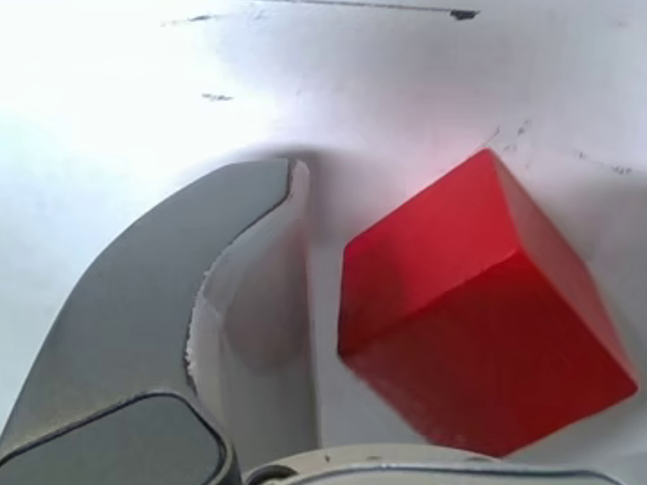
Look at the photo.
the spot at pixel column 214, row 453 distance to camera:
6.7cm
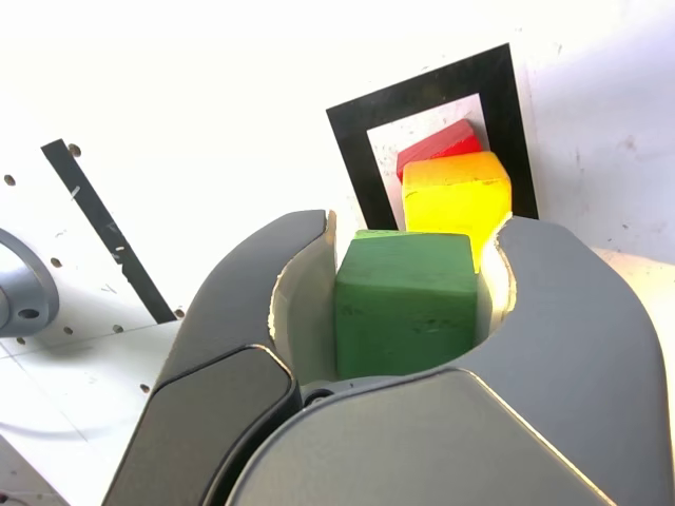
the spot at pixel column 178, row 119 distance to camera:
24.7cm
